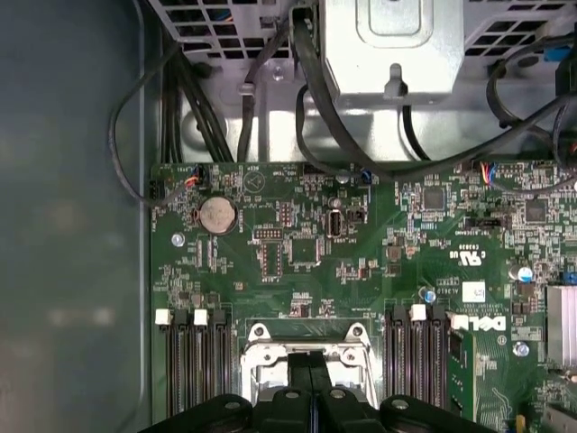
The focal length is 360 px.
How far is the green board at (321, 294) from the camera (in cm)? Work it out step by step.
Physical span ≈ 22.5 cm
Opposite edges: (151, 288), (545, 302)
Apparent span = √((545 − 151)² + (302 − 288)²) = 394 px
Depth = focal length × physical span / apparent span = 360 × 22.5 / 394 = 20.6 cm
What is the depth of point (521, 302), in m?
0.201
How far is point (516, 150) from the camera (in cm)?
21.5
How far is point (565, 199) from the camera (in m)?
0.202
